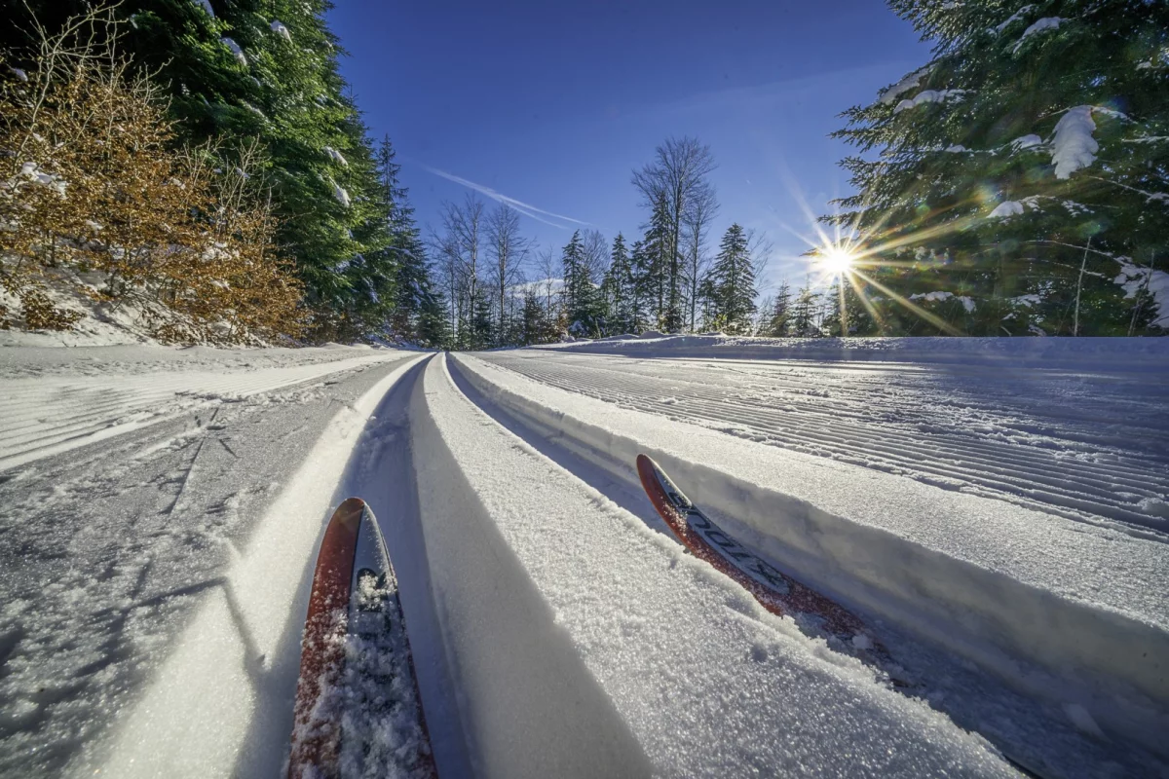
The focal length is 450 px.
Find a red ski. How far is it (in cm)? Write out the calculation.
Pixel: (754, 569)
Edge pixels: (637, 473), (883, 665)
Apparent size = √((883 - 637)² + (665 - 473)²) = 312 px
True size ≈ 28.0 cm
Distance = focal length · true size / apparent size = 450 · 28.0 / 312 = 40.4 cm
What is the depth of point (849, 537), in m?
0.396
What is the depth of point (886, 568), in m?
0.380
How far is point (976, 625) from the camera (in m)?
0.348
